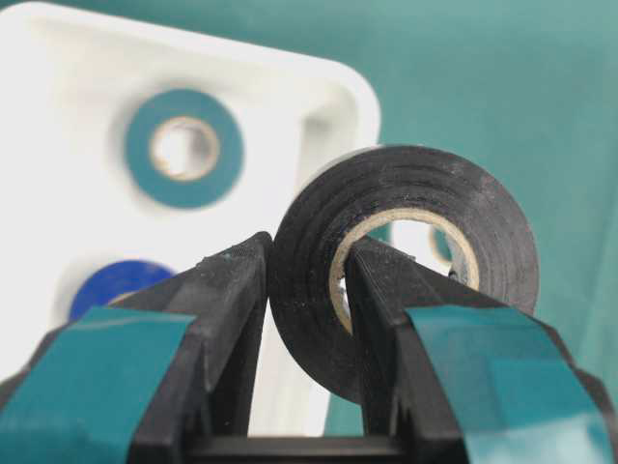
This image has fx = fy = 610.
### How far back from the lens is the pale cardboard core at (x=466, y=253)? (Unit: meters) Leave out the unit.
0.140

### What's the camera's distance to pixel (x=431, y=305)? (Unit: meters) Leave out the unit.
0.105

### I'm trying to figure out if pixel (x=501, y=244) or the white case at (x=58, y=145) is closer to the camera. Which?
pixel (x=501, y=244)

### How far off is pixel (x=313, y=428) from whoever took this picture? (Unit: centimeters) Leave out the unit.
33.2

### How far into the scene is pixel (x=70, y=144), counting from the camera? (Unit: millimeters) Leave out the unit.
373

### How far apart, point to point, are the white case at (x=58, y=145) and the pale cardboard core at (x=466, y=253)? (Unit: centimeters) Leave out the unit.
30.2

